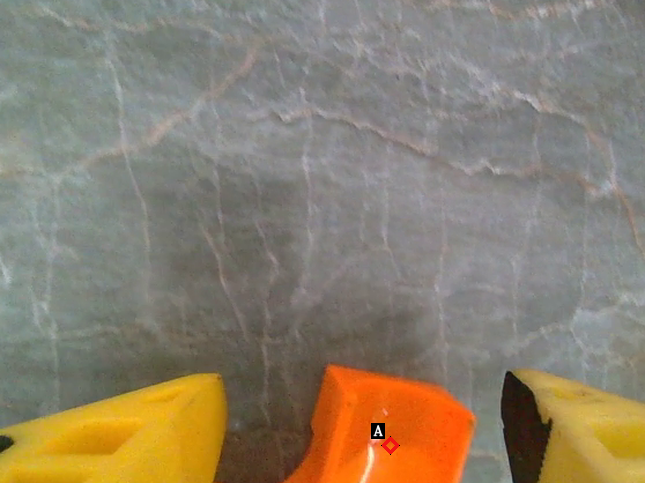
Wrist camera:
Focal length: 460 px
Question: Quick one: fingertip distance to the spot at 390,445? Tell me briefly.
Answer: Around 0.017 meters, I'd say.

